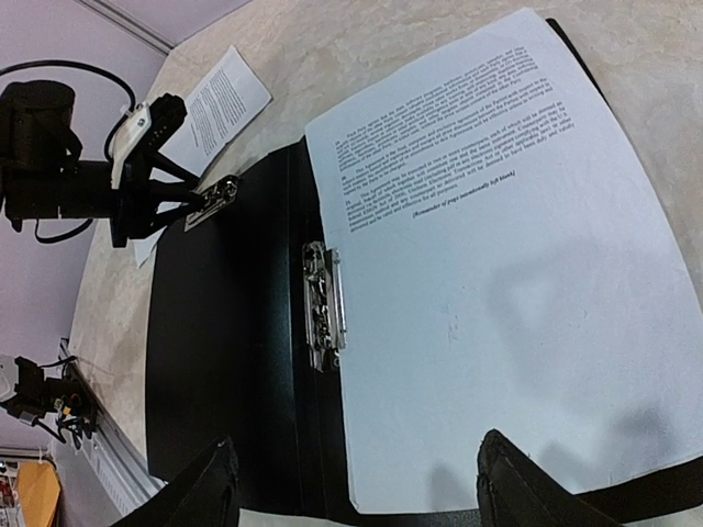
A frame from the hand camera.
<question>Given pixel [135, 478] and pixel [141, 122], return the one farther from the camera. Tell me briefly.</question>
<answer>Pixel [135, 478], I'd say.</answer>
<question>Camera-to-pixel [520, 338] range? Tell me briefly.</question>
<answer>7.3 inches from the camera.</answer>
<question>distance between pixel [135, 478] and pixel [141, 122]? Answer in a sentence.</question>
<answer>I get 16.5 inches.</answer>
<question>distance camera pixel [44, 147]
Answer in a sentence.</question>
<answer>Its depth is about 8.7 inches.</answer>
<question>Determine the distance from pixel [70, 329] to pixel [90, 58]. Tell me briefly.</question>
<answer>24.5 inches</answer>
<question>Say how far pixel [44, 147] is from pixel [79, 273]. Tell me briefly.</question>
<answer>About 23.6 inches apart.</answer>
